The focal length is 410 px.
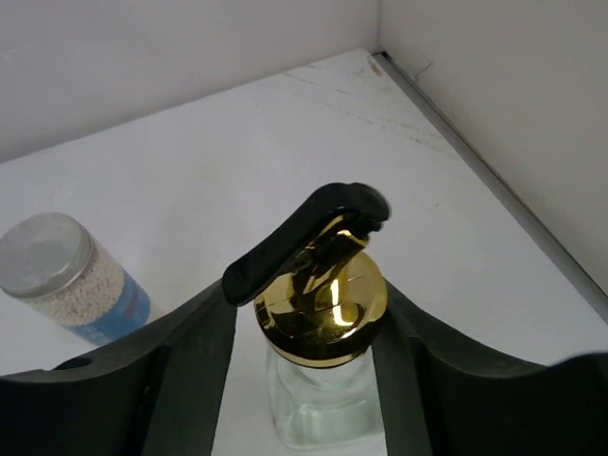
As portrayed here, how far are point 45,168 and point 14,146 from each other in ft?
0.210

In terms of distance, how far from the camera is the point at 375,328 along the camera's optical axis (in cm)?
10.3

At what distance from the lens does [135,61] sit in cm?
50.8

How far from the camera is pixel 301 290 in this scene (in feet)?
0.343

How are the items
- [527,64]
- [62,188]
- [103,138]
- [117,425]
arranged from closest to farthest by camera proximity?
[117,425] → [527,64] → [62,188] → [103,138]

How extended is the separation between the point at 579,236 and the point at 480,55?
0.685 ft

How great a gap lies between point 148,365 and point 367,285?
0.056 m

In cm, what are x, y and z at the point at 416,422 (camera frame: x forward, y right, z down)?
(7.9, 2.2, 3.8)

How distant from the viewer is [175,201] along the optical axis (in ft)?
1.532

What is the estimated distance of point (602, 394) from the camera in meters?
0.032

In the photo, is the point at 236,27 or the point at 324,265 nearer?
the point at 324,265

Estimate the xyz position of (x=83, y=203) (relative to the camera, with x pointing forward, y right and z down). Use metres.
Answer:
(0.476, -0.253, -0.028)

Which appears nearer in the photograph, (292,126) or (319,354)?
(319,354)

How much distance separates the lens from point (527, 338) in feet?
1.153

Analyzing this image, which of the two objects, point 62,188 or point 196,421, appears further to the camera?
point 62,188

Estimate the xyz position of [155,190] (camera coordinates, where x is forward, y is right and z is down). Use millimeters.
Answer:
(479, -172, -44)

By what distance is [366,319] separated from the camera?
10.2cm

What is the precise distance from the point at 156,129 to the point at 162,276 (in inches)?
8.67

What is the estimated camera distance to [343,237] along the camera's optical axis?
0.288ft

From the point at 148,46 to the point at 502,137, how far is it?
0.425 metres

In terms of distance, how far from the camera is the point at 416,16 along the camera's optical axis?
1.645 feet

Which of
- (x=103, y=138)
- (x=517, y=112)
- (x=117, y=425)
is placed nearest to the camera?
(x=117, y=425)

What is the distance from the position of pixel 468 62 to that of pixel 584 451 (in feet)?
1.575
